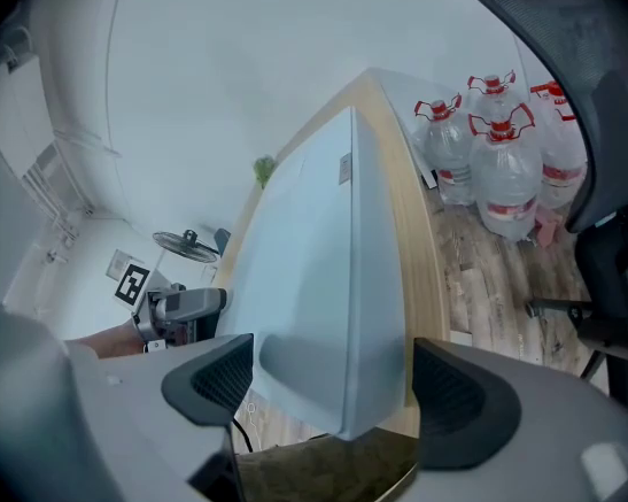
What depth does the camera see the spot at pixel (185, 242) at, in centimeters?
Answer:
127.8
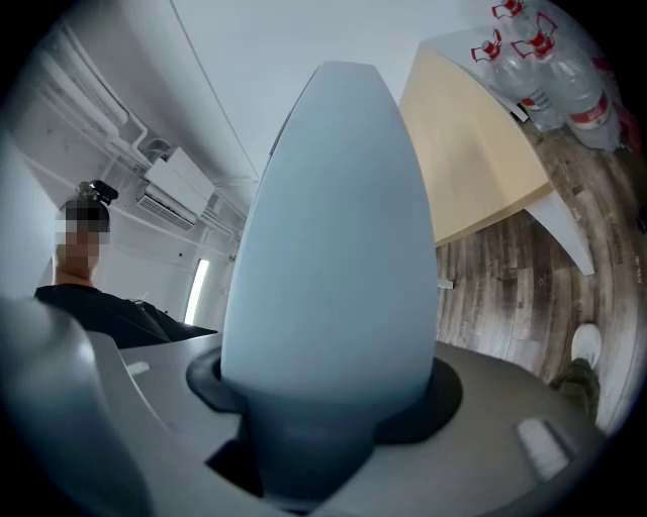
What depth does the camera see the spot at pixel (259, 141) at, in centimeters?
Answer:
113.2
